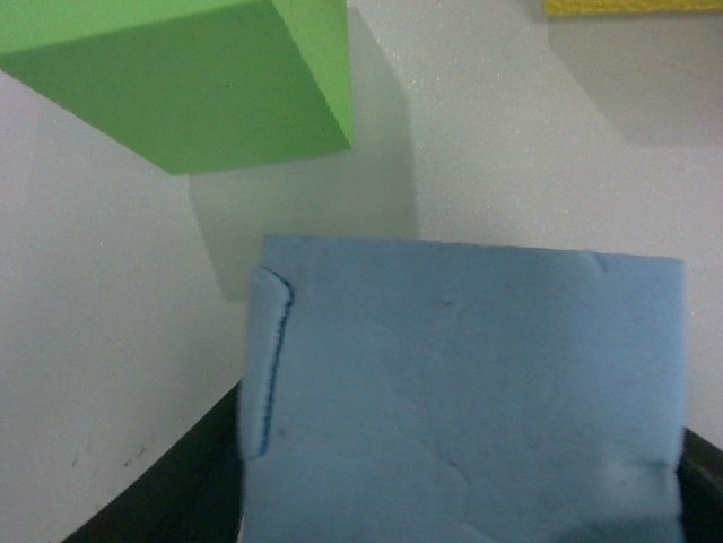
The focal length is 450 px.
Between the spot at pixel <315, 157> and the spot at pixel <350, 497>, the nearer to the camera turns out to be the spot at pixel <350, 497>.
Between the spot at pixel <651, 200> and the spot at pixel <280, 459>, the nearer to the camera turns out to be the spot at pixel <280, 459>.
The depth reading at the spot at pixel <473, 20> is 0.152 m.
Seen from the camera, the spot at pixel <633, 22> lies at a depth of 0.140 m.
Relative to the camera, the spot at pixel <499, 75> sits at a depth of 0.147 m.
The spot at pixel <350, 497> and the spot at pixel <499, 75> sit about 0.136 m from each other.
